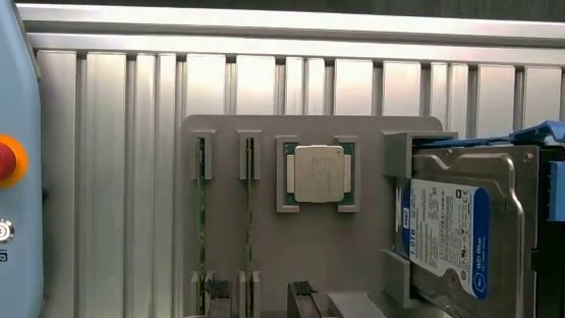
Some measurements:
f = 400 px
The square silver processor at [320, 163] has a width of 39 millimeters.
Of the hard drive and the square silver processor at [320, 163], the one with the larger depth is the square silver processor.
